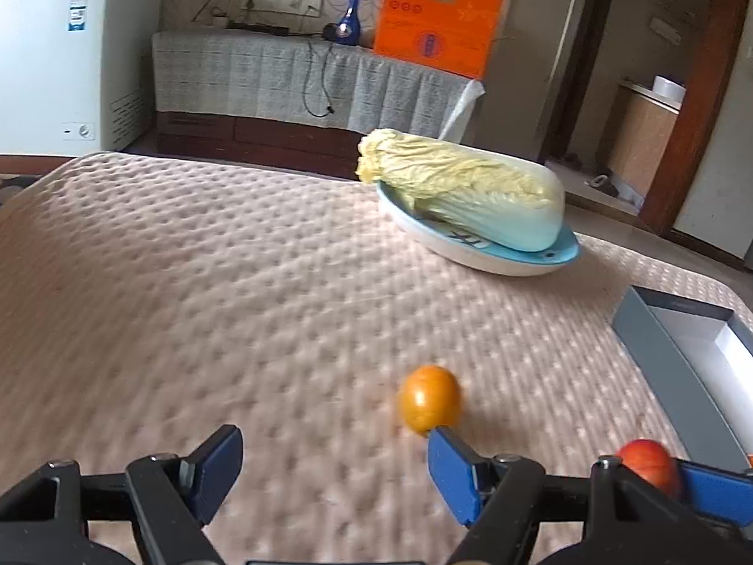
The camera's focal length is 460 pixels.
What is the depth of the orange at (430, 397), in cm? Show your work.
True size ≈ 3.2 cm
Edge pixels: (398, 408), (459, 388)
Size in the image = √((459 − 398)² + (408 − 388)²) = 64 px
Depth = focal length × true size ÷ size in the image = 460 × 3.2 ÷ 64 = 23.0 cm
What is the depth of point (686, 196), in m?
2.005
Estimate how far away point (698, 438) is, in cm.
23.4
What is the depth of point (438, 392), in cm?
21.8
